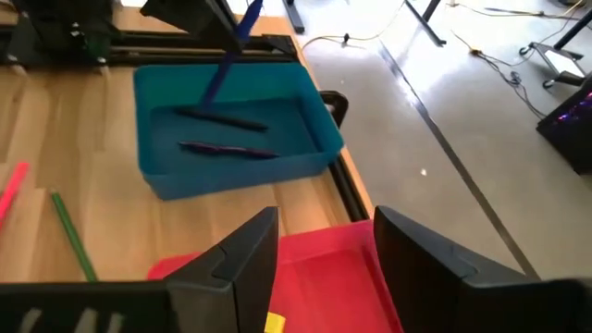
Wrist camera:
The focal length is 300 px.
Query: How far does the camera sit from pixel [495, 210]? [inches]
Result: Close to 68 in.
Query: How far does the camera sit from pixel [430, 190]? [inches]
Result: Close to 68 in.
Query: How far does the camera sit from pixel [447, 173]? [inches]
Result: Close to 72 in.
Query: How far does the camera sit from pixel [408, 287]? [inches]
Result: Close to 3 in.
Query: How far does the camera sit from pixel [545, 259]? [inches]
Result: Close to 63 in.
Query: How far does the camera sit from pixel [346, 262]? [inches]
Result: Close to 15 in.
